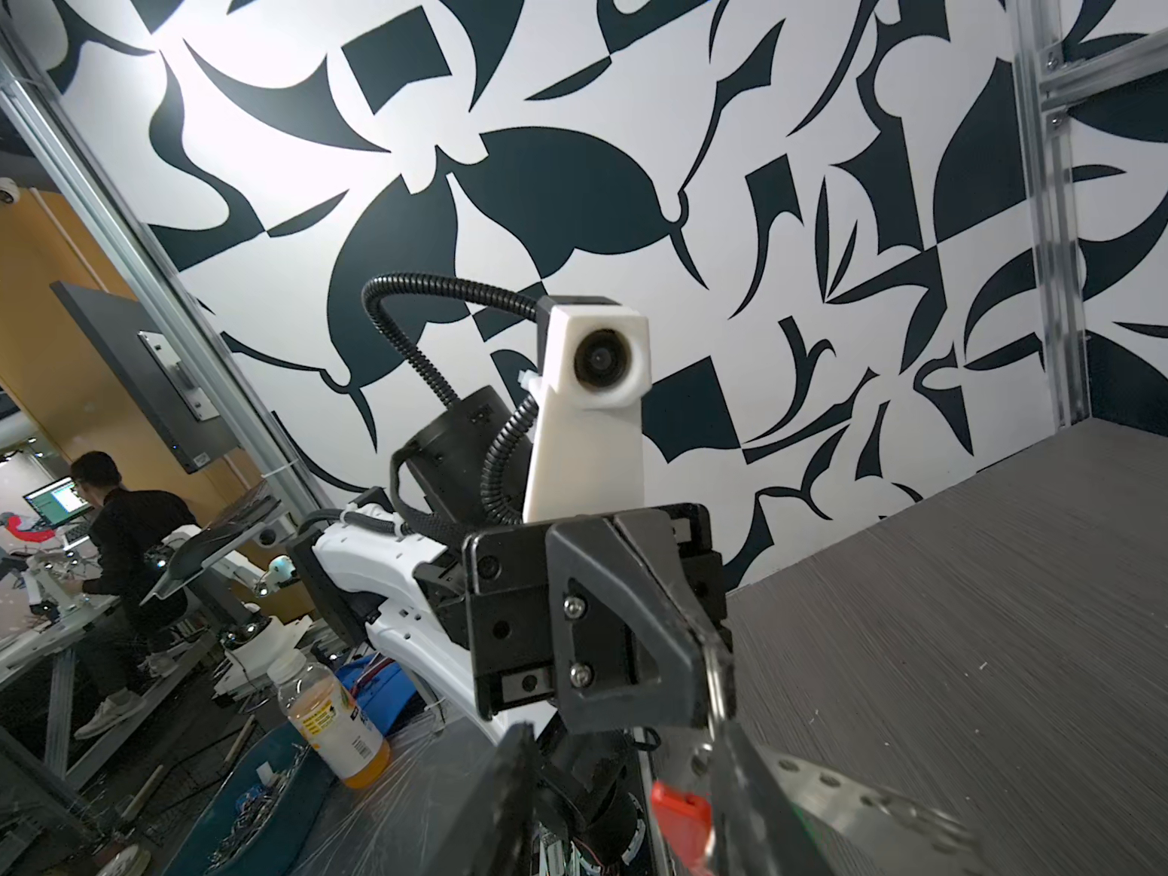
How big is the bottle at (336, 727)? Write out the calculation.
Real span ≈ 20.3 cm
Opposite edges: (278, 656), (377, 777)
Span in pixels = √((377 - 278)² + (777 - 656)²) = 156 px
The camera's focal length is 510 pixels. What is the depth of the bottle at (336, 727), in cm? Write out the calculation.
Distance = focal length · real span / span in pixels = 510 · 20.3 / 156 = 66.4 cm
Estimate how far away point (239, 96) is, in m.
0.53
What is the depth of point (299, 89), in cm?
53.0
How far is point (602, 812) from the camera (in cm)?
41.9
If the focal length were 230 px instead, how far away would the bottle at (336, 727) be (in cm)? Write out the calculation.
Distance = focal length · real span / span in pixels = 230 · 20.3 / 156 = 29.9 cm
